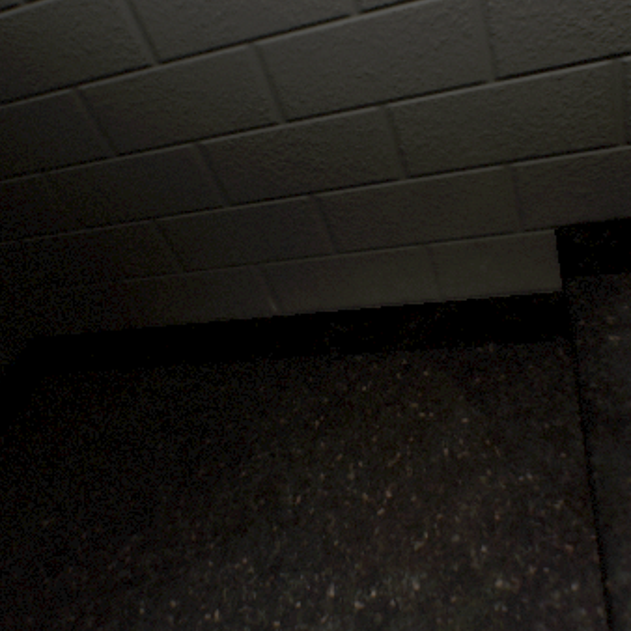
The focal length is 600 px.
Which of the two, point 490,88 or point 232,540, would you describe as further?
point 232,540

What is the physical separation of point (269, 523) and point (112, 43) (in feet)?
3.02

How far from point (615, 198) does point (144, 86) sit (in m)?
0.93

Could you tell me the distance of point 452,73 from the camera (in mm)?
970

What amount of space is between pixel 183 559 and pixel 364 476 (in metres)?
0.34

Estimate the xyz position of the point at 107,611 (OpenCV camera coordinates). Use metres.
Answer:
(-0.34, 0.48, 1.12)

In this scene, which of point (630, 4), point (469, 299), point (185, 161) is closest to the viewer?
point (630, 4)

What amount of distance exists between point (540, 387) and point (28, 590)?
1001mm

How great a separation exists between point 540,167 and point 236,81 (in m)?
0.59

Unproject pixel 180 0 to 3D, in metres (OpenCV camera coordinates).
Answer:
(-0.24, -0.55, 0.99)

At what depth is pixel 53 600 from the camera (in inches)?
46.4

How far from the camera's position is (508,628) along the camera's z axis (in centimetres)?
88

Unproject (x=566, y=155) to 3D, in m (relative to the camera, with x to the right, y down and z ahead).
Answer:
(0.46, -0.29, 1.03)

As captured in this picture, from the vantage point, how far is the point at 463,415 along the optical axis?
114 centimetres

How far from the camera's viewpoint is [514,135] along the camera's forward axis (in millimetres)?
1026

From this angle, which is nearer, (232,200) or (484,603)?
(484,603)

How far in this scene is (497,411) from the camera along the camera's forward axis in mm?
1116

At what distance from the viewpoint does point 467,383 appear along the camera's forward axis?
46.5 inches

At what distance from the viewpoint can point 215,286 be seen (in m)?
1.50

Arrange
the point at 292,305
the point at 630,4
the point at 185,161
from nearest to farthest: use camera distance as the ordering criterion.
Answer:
the point at 630,4, the point at 185,161, the point at 292,305

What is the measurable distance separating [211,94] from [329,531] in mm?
813

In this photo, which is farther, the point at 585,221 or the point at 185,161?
the point at 185,161

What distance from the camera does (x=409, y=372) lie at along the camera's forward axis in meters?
1.25
